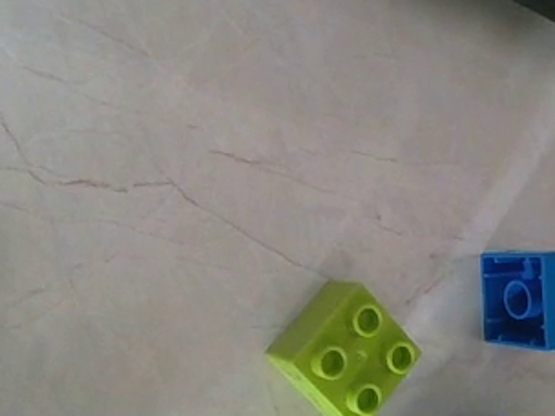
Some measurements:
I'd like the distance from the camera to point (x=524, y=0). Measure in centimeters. Around 22.8 cm
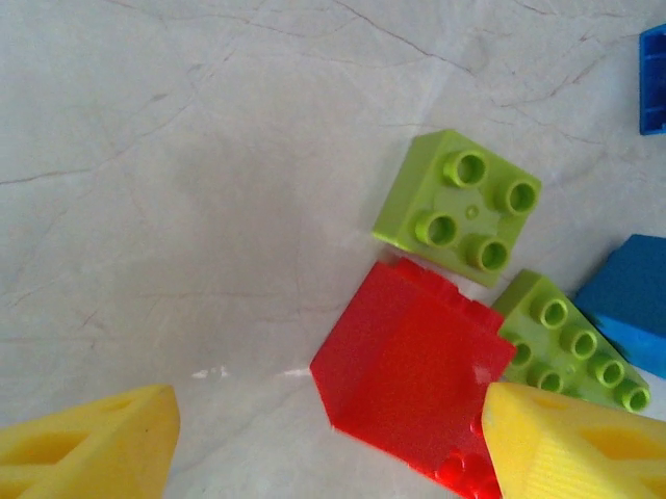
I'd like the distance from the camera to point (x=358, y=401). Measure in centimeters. Around 9.6 cm
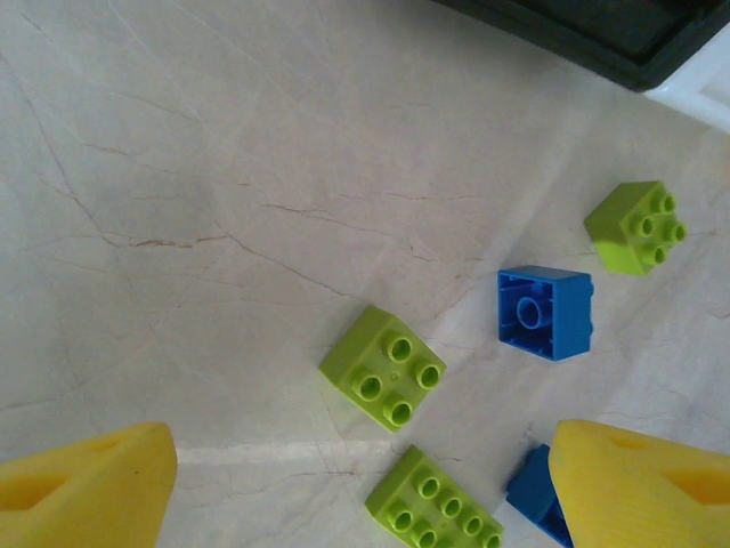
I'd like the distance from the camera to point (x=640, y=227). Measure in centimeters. Around 18.8 cm
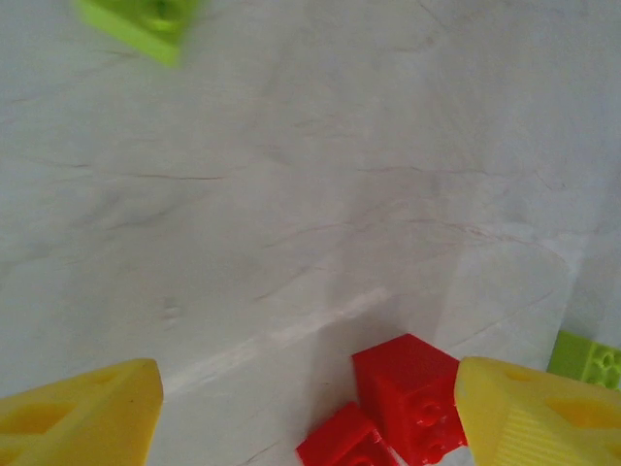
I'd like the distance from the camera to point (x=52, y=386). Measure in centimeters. Around 7.5 cm
